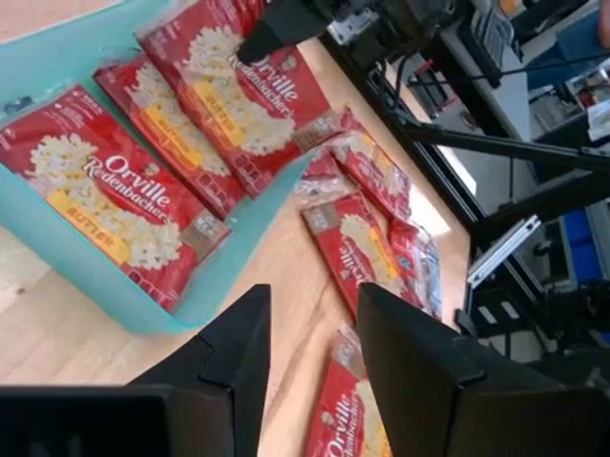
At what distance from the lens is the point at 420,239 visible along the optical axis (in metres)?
0.565

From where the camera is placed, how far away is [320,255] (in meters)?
0.430

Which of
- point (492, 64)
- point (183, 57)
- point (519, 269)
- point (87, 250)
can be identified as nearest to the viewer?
point (87, 250)

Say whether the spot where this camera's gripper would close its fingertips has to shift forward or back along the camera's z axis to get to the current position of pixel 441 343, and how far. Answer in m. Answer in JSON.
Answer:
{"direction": "back", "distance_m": 0.038}

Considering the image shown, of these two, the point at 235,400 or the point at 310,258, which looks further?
the point at 310,258

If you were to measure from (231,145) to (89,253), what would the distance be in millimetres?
155

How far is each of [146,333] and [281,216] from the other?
0.187 m

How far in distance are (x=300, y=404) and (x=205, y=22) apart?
31.4cm

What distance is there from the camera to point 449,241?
0.666m

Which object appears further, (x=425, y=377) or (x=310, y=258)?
(x=310, y=258)

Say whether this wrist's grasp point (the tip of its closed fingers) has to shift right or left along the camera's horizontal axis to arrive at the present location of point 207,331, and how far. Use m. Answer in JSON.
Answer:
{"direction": "left", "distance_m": 0.021}

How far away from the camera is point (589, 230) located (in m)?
2.889

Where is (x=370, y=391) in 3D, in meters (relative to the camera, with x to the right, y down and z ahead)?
(0.061, 0.153, 0.389)

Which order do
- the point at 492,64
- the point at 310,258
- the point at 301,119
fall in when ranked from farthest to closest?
the point at 492,64
the point at 310,258
the point at 301,119

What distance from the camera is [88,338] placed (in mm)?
244

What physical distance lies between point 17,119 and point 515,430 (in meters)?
0.303

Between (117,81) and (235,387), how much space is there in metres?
0.314

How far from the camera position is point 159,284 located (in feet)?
0.899

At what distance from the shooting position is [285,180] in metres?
0.361

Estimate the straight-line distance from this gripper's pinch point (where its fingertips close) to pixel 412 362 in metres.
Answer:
0.041

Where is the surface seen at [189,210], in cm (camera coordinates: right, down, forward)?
(-9.0, -1.4, 31.7)

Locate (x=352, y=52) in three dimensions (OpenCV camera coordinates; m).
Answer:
(0.071, -0.266, 0.629)

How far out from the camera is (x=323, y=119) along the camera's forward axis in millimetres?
346

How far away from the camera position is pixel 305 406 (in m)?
0.342

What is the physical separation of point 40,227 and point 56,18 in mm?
199

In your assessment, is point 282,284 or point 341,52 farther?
point 341,52

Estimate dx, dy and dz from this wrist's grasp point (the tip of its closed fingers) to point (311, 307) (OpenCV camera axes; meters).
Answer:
(0.003, 0.055, 0.282)
